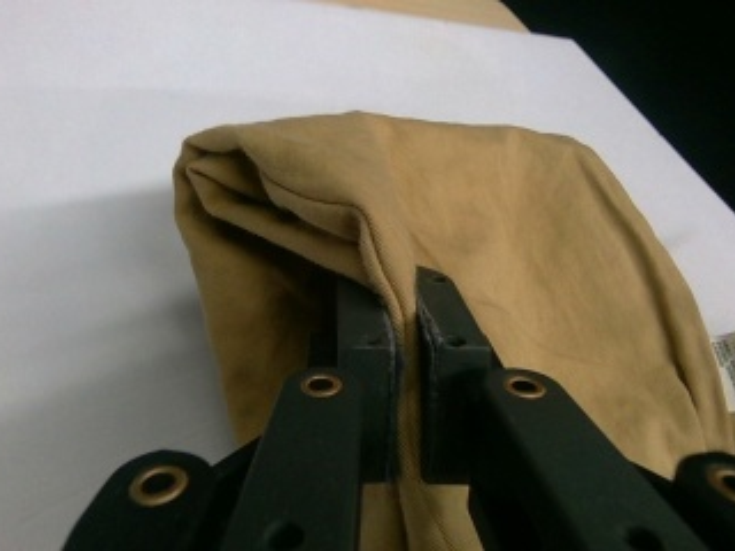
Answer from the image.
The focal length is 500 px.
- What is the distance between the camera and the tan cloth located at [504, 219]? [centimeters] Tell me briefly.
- The range from the camera to the tan cloth located at [504, 219] is 17.4 cm.
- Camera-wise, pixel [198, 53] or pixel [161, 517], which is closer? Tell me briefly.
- Between pixel [198, 53] and pixel [161, 517], the one more in the foreground is pixel [161, 517].
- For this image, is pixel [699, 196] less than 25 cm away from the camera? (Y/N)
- N
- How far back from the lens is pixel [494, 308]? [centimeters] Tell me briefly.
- Pixel [494, 308] lies at roughly 15.4 cm from the camera.
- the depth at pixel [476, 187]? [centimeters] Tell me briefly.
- The camera is separated from pixel [476, 187] by 17.3 cm.
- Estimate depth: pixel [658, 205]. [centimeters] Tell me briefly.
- Pixel [658, 205] appears at a camera distance of 36.1 cm.
